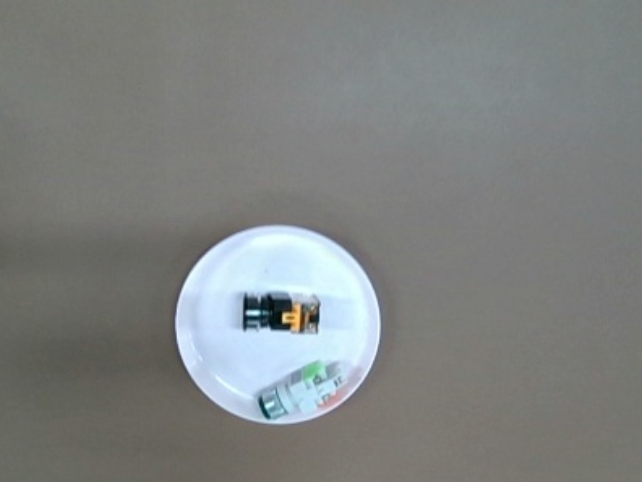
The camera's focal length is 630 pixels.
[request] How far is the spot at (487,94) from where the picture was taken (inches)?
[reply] 21.9 in.
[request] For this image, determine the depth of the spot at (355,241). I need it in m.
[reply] 0.573 m.
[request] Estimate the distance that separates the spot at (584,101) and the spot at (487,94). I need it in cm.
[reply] 8.7 cm.
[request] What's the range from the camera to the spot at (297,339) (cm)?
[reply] 58.3 cm.
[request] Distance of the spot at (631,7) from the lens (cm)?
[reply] 54.7 cm.
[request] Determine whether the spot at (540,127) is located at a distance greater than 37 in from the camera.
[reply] No.
